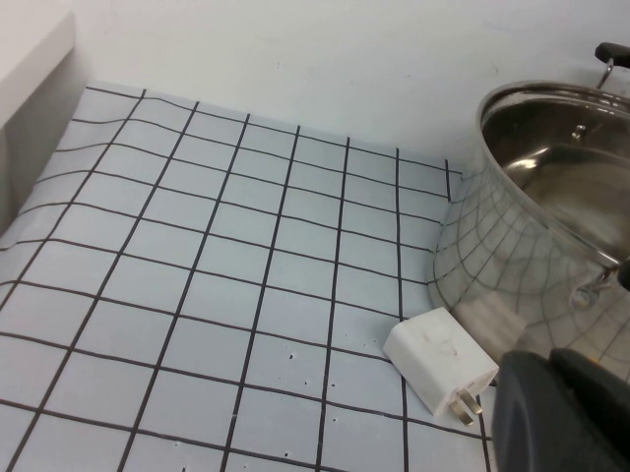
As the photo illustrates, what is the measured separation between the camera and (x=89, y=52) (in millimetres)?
565

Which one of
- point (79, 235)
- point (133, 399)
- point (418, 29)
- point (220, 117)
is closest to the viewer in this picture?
point (133, 399)

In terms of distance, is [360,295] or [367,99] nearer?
[360,295]

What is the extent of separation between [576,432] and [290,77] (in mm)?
523

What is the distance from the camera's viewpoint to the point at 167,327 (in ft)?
1.263

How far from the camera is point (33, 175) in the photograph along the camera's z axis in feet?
2.009

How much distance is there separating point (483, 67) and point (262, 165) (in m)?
0.222

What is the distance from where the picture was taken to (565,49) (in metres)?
0.525

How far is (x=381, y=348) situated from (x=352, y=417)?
6.2 cm

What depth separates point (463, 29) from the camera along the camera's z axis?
52.1 centimetres

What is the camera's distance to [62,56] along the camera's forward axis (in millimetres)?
540

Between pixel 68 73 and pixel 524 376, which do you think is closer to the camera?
pixel 524 376

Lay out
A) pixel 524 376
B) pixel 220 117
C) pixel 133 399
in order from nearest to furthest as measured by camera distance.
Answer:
pixel 524 376 < pixel 133 399 < pixel 220 117

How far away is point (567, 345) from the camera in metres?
0.375

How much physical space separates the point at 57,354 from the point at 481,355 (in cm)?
26.2

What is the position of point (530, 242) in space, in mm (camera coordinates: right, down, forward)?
(131, -1, 359)

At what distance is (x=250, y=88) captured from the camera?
0.588 meters

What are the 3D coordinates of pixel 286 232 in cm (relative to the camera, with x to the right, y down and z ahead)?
(-2.0, -0.9, 48.7)

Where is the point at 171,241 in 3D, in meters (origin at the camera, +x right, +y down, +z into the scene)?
(-0.104, -0.002, 0.445)

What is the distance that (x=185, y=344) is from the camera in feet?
1.240

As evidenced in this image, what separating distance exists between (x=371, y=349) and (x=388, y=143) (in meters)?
0.274

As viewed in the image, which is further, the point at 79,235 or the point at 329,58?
the point at 329,58

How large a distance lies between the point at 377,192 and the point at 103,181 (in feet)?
0.798
